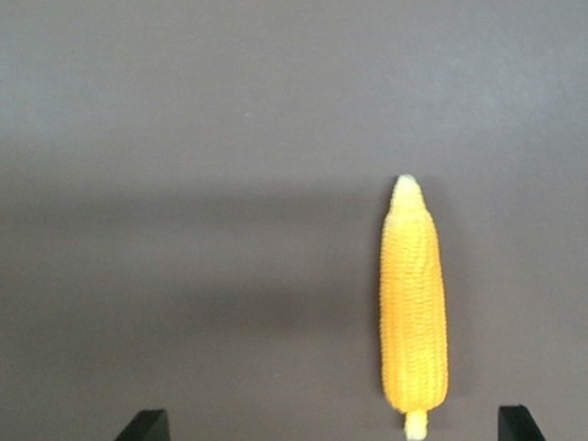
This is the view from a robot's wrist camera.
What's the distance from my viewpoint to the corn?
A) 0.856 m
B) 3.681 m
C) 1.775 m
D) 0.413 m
D
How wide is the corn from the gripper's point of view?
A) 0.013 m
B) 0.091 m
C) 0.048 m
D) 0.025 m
C
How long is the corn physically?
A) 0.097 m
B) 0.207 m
B
